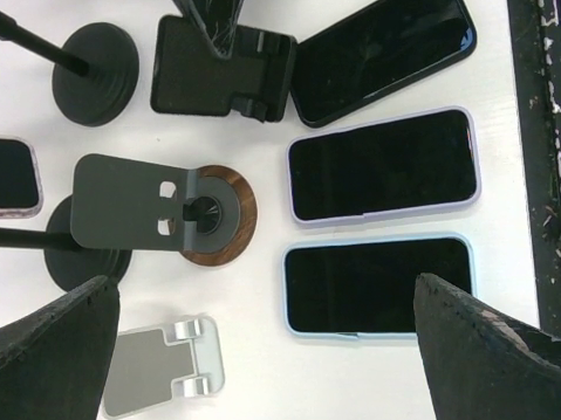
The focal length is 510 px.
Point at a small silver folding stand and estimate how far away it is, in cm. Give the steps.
Location: (165, 369)
Opposite edges: (151, 327), (167, 403)
Size in the image = √((167 − 151)² + (403 − 327)²) = 78 px
Real size ≈ 6.4 cm
Distance from the camera = focal length × real size / size in the image = 510 × 6.4 / 78 = 41.8 cm
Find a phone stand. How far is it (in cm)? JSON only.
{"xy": [206, 85], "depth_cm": 38.1}
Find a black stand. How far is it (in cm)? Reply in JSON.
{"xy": [96, 70], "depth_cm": 53.0}
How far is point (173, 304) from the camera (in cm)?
48.1
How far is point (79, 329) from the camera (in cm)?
11.6
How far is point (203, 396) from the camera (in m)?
0.458
